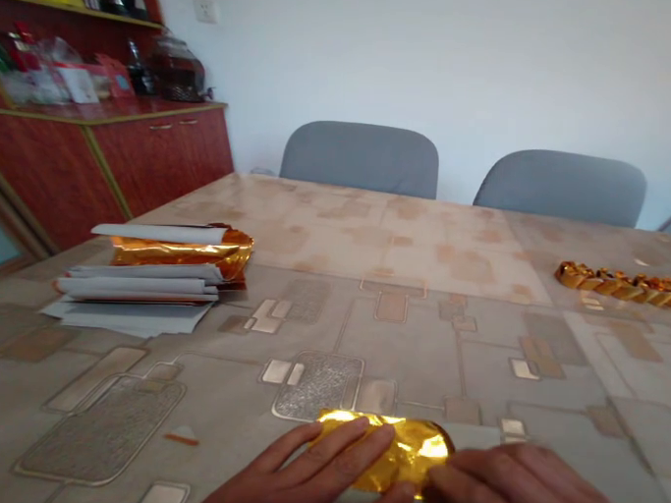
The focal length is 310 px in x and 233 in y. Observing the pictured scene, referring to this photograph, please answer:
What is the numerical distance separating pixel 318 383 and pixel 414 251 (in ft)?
0.979

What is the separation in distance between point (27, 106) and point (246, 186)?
2.933ft

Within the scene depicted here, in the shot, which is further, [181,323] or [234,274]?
[234,274]

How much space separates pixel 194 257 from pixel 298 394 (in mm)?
250

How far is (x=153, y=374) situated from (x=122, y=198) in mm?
1184

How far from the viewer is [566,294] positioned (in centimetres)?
41.0

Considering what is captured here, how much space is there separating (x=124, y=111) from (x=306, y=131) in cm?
111.0

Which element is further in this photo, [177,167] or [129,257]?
[177,167]

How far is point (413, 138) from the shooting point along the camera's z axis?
74.9 centimetres

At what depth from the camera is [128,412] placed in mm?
266

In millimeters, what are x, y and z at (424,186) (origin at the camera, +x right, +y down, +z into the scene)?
(234, -226, 772)

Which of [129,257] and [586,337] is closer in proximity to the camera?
[586,337]

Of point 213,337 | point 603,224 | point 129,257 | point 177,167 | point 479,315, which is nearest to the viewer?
point 213,337

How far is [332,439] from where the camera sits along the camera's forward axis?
0.742 ft

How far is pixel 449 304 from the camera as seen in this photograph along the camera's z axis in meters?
0.381

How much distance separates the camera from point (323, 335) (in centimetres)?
33.4

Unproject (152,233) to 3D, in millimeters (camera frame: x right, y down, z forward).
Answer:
(-202, -28, 386)

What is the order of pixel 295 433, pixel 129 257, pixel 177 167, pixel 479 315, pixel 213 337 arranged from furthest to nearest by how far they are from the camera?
pixel 177 167 > pixel 129 257 > pixel 479 315 > pixel 213 337 > pixel 295 433

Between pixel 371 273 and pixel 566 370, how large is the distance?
10.53 inches

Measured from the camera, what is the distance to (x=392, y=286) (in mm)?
410

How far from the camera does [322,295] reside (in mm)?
391

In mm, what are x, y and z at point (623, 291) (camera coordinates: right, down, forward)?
(425, 79, 399)

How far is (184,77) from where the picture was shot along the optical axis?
1440mm
